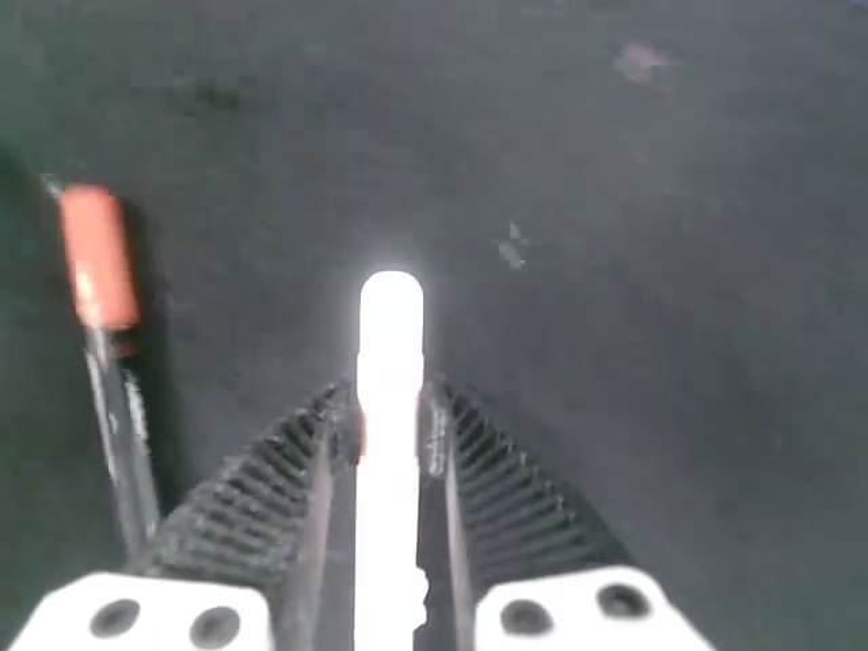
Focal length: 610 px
| longest side of the orange cap | 3 cm |
| viewer distance to the white stick | 12 cm |
| straight-line distance the white stick seen at (391, 327) to the orange cap seen at (99, 271) | 6 cm |
